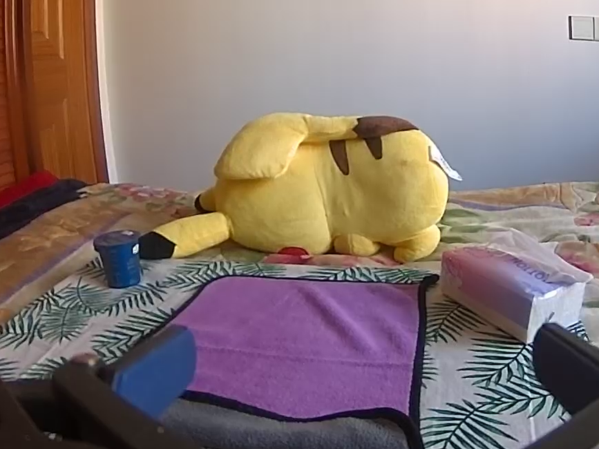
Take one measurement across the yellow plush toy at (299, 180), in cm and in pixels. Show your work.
True span ≈ 21.6 cm
Edges: (299, 247), (301, 114)
Apparent span = sqrt((301 - 299)^2 + (247 - 114)^2) = 133 px
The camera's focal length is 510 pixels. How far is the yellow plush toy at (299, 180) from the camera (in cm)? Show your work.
Distance = focal length * true span / apparent span = 510 * 21.6 / 133 = 82.8 cm
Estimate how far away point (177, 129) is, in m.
1.936
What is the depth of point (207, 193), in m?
0.991
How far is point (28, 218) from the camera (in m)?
0.848
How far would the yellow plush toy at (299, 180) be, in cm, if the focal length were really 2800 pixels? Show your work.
Distance = focal length * true span / apparent span = 2800 * 21.6 / 133 = 454.7 cm
